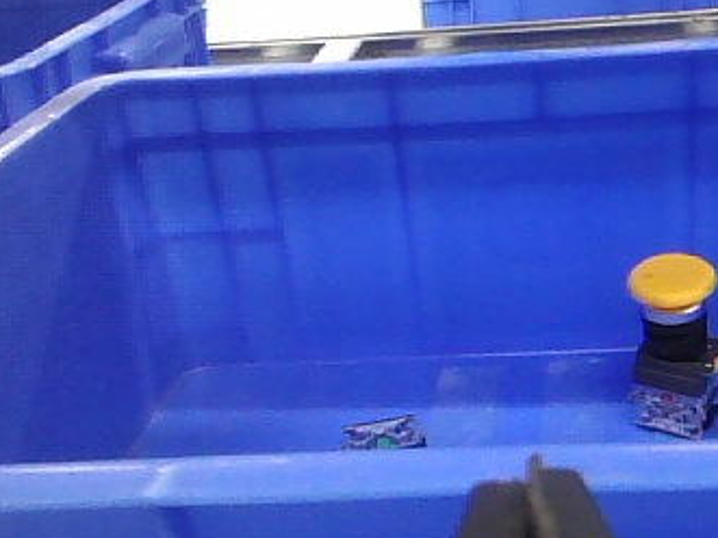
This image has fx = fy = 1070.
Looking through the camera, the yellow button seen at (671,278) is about 0.459 m away.
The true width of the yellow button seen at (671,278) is 0.038 m.
